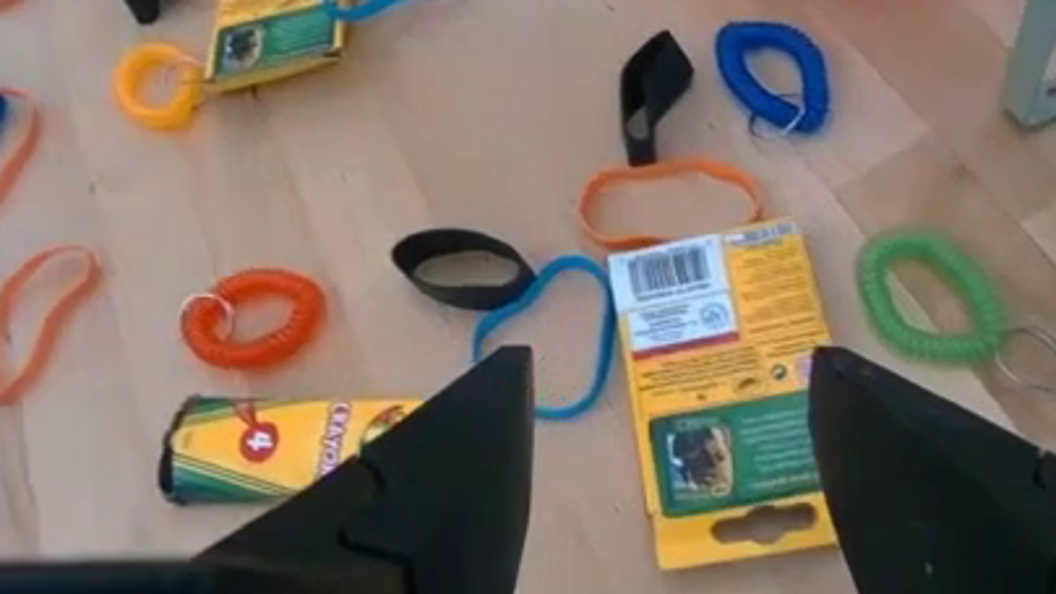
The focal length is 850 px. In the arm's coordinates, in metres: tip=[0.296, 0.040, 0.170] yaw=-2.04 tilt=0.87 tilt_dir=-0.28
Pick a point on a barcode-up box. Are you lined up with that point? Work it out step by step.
Barcode-up box: at (715, 293)
Spot straight below the gripper: (763, 558)
Error right in the picture ≈ -0.009 m
Error up in the picture ≈ 0.089 m
Picture right, in the arm's axes = (cos(yaw), sin(yaw)) = (cos(-2.04), sin(-2.04)) = (-0.452, -0.892)
Picture up, in the arm's axes = (-sin(yaw), cos(yaw)) = (0.892, -0.452)
Move = error right * picture right + error up * picture up = -0.009 * (-0.452, -0.892) + 0.089 * (0.892, -0.452) = (0.083, -0.032) m
New position = tip + move = (0.296, 0.040) + (0.083, -0.032) = (0.379, 0.008) m
Length of the move = sqrt(0.083^2 + (-0.032)^2) = 0.089 m
Lined up (within 0.02 m)? 0.089 >= 0.02, so no
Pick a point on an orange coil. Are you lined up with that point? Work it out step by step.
Orange coil: at (209, 308)
Spot straight below the gripper: (763, 558)
Error right in the picture ≈ -0.217 m
Error up in the picture ≈ 0.102 m
Picture right, in the arm's axes = (cos(yaw), sin(yaw)) = (cos(-2.04), sin(-2.04)) = (-0.452, -0.892)
Picture up, in the arm's axes = (-sin(yaw), cos(yaw)) = (0.892, -0.452)
Move = error right * picture right + error up * picture up = -0.217 * (-0.452, -0.892) + 0.102 * (0.892, -0.452) = (0.189, 0.147) m
New position = tip + move = (0.296, 0.040) + (0.189, 0.147) = (0.485, 0.187) m
Length of the move = sqrt(0.189^2 + 0.147^2) = 0.239 m
Lined up (within 0.02 m)? 0.239 >= 0.02, so no
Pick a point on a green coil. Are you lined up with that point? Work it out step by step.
Green coil: at (968, 347)
Spot straight below the gripper: (763, 558)
Error right in the picture ≈ 0.073 m
Error up in the picture ≈ 0.066 m
Picture right, in the arm's axes = (cos(yaw), sin(yaw)) = (cos(-2.04), sin(-2.04)) = (-0.452, -0.892)
Picture up, in the arm's axes = (-sin(yaw), cos(yaw)) = (0.892, -0.452)
Move = error right * picture right + error up * picture up = 0.073 * (-0.452, -0.892) + 0.066 * (0.892, -0.452) = (0.026, -0.095) m
New position = tip + move = (0.296, 0.040) + (0.026, -0.095) = (0.322, -0.055) m
Length of the move = sqrt(0.026^2 + (-0.095)^2) = 0.098 m
Lined up (within 0.02 m)? 0.098 >= 0.02, so no
